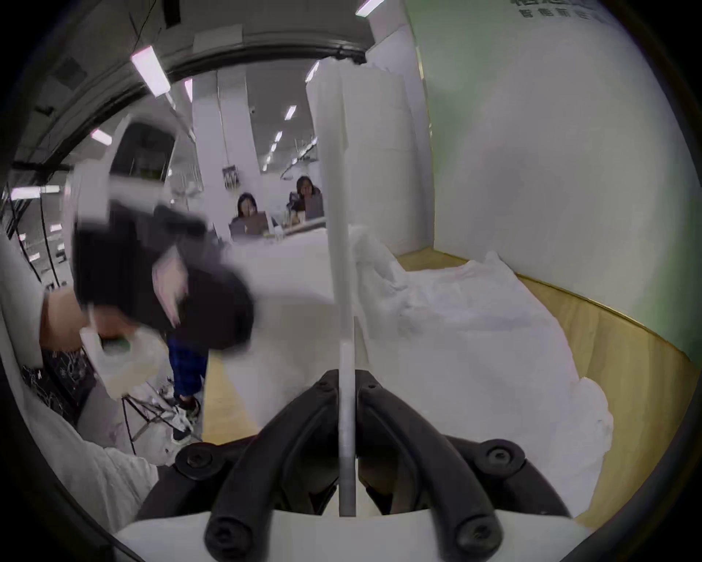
How much farther into the scene does the spot at pixel <466, 113> lie than the spot at pixel <423, 373>? Answer: approx. 13.7 centimeters
How much farther into the scene does the spot at pixel <408, 261> lie than the spot at pixel <215, 434>? Answer: approx. 43.0 centimeters
How much farther into the scene does the spot at pixel <214, 209> lie than the spot at pixel <524, 239>? Answer: approx. 243.5 centimeters
Based on this photo, what's the distance between the spot at pixel <215, 434> and the spot at pixel <524, 239>? Answer: approx. 71.9 centimeters
